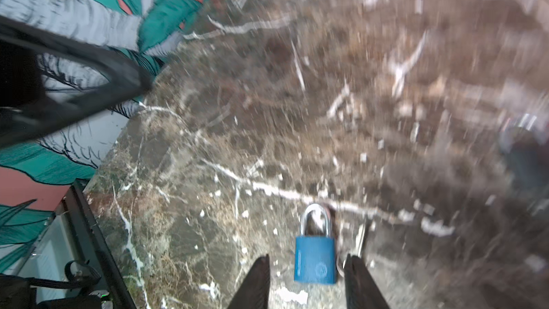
Under 2 inches from my fingertips to the blue padlock near (315, 269)? Answer yes or no.

No

